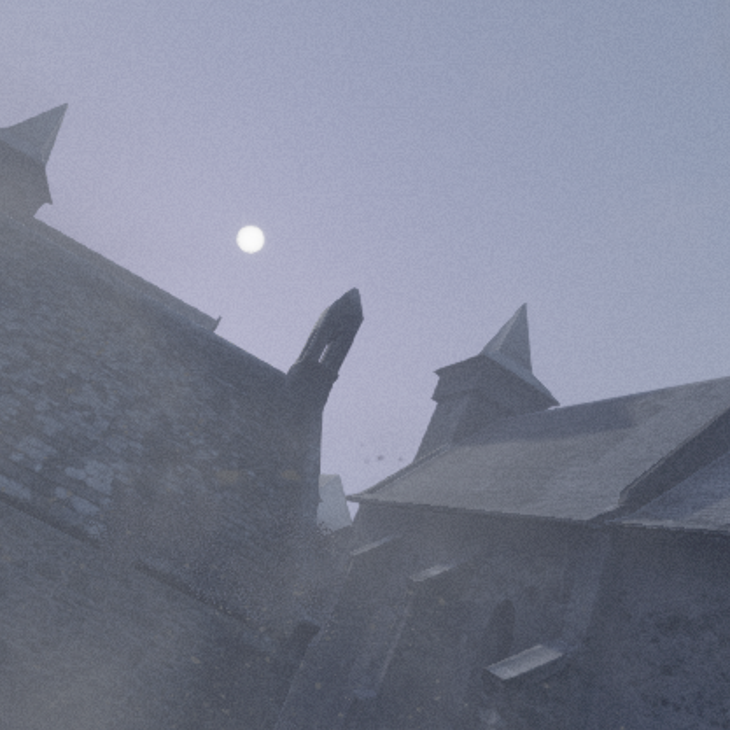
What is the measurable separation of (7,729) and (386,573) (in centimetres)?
1174

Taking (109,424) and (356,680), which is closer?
(109,424)

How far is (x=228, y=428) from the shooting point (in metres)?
15.0

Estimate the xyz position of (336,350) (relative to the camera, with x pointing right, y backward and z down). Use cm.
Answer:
(-102, -1910, -55)

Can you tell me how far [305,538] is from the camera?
13031 mm

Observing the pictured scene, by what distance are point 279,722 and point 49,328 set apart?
12.1 meters

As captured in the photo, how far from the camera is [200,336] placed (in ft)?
58.4

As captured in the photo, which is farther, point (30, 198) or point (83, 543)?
point (30, 198)

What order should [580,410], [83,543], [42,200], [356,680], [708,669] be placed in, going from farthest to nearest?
[42,200]
[580,410]
[356,680]
[83,543]
[708,669]

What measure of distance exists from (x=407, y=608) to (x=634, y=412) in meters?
8.84

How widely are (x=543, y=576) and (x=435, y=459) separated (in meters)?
11.8

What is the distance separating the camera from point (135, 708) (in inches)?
405

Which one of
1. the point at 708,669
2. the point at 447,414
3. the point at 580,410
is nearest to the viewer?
the point at 708,669

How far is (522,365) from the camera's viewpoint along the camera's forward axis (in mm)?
28235

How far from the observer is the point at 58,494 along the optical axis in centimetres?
1049

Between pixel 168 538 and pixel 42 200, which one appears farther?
pixel 42 200

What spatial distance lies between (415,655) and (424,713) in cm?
113

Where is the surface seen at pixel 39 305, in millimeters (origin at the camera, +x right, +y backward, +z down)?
(-8694, -14211, -1600)

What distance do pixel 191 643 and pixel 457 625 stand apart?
21.7ft

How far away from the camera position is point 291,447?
16019mm

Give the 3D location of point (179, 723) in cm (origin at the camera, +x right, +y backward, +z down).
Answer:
(-335, -1051, 630)

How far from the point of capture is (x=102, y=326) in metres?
15.1

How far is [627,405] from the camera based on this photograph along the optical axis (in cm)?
1864
